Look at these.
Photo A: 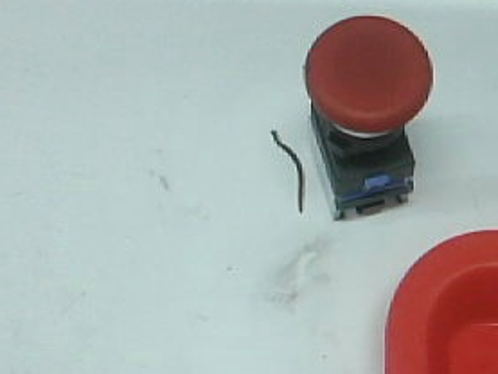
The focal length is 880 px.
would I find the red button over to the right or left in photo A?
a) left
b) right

b)

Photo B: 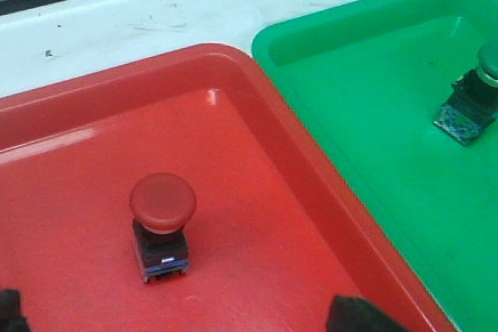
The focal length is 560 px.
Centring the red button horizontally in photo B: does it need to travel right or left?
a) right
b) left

a)

